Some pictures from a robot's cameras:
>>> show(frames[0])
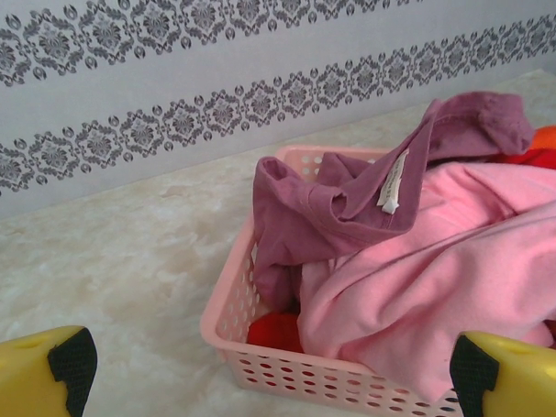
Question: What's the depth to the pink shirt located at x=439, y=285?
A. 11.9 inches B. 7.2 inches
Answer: B

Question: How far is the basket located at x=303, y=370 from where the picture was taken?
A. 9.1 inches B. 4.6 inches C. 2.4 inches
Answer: A

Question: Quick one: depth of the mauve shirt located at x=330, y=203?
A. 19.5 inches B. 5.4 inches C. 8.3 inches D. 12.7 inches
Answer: C

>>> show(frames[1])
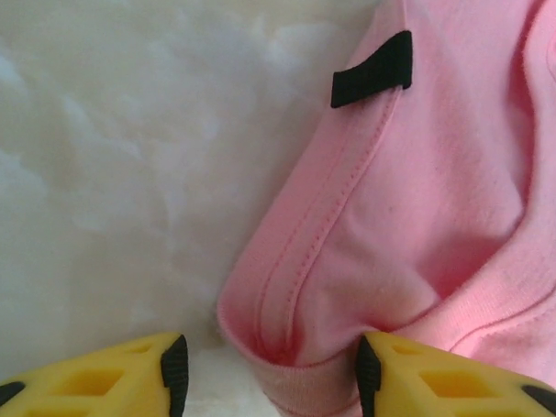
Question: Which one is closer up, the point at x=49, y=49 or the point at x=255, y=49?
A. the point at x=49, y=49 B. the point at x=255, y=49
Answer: A

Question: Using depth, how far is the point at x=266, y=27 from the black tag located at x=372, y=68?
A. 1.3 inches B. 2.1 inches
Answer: A

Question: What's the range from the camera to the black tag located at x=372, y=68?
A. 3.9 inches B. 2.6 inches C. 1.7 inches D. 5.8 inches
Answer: A

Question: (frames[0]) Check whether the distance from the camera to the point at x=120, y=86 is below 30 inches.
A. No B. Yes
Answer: B

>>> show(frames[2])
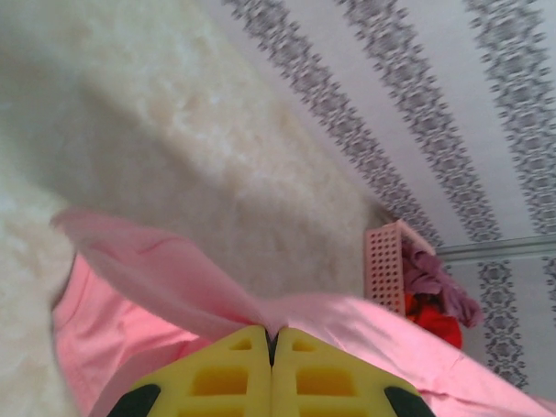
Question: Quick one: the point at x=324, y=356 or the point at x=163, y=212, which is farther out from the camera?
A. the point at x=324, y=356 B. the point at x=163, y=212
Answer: B

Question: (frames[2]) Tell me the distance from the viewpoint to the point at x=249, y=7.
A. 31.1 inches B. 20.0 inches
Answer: B

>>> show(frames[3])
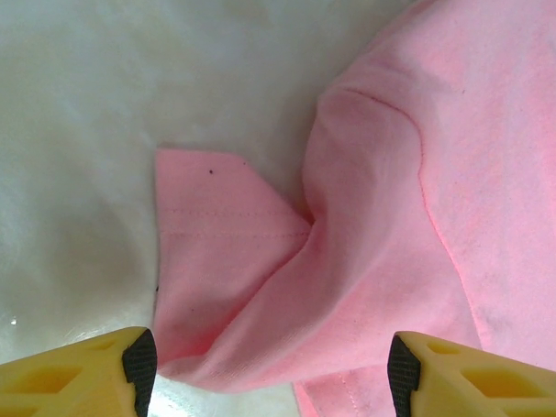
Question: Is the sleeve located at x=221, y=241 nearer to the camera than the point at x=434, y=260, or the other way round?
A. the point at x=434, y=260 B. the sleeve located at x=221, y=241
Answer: B

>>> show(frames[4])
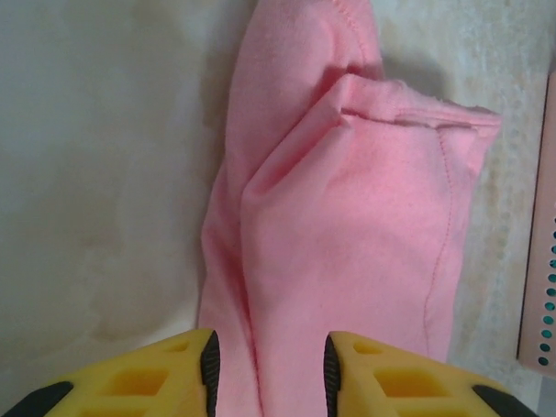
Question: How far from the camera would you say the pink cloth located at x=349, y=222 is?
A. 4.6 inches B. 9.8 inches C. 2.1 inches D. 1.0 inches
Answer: A

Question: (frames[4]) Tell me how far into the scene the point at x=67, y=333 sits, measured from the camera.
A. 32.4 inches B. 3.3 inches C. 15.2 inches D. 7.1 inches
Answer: B

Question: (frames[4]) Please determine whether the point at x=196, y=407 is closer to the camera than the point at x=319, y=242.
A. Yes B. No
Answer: A

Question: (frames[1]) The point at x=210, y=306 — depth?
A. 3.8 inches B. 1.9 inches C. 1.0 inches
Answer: A

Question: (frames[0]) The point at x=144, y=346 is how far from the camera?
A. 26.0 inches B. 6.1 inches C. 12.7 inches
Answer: C

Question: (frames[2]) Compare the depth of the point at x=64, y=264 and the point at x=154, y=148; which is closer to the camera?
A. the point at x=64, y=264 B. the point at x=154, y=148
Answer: A

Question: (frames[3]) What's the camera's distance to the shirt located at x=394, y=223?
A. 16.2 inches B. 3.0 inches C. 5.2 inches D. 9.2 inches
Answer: C

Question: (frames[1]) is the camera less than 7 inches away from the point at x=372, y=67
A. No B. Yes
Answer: B

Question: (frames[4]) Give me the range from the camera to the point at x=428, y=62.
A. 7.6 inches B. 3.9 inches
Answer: A

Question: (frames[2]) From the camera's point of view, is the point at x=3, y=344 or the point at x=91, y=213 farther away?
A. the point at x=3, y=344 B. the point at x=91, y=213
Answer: B

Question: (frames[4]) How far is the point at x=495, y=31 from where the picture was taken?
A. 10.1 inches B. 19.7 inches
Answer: A

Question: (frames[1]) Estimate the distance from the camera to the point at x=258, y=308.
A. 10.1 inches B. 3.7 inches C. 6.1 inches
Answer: B

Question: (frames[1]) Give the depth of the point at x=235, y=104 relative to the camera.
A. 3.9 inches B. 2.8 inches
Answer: A

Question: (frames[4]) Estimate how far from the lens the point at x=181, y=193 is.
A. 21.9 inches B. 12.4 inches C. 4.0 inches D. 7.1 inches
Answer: C

